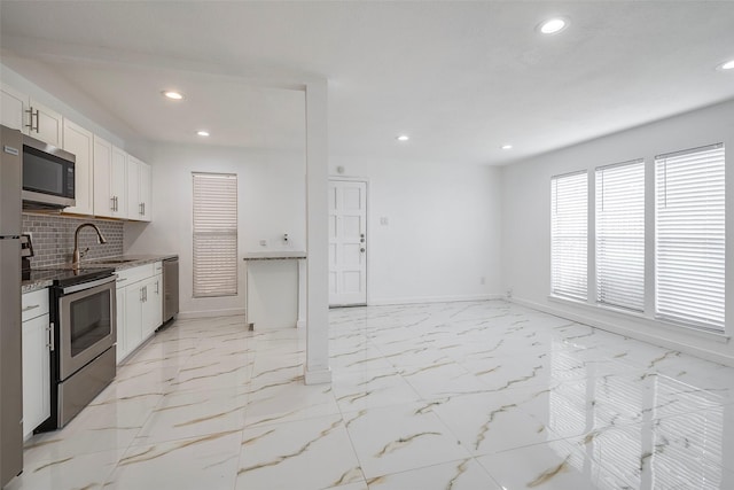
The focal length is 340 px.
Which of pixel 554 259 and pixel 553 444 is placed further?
pixel 554 259

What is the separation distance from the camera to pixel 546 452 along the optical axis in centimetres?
185

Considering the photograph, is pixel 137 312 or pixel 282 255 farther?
pixel 282 255

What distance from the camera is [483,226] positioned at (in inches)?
243

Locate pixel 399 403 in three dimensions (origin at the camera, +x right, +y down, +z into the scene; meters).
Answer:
(0.23, 1.13, 2.39)

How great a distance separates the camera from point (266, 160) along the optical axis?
512 cm

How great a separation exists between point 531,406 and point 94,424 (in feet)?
9.51

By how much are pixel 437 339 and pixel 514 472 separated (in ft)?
7.16

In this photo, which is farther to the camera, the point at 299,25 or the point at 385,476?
the point at 299,25

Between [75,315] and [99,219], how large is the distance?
7.65 ft

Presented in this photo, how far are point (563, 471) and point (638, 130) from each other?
3.92m

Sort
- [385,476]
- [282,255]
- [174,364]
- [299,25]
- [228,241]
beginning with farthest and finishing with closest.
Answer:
1. [228,241]
2. [282,255]
3. [174,364]
4. [299,25]
5. [385,476]

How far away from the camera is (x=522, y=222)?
18.9ft

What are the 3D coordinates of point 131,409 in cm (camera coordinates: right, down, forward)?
(-163, 114, 232)

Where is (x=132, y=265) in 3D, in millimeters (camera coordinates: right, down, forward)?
(-2234, 197, 3195)

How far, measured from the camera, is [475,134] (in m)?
4.29

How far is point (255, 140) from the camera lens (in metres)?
4.59

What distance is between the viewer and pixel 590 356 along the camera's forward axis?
3355 mm

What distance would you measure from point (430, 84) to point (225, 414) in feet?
9.76

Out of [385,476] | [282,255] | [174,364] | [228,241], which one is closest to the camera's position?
[385,476]

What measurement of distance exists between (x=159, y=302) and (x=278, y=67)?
308cm

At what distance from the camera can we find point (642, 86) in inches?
112

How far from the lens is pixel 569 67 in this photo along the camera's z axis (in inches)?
100.0
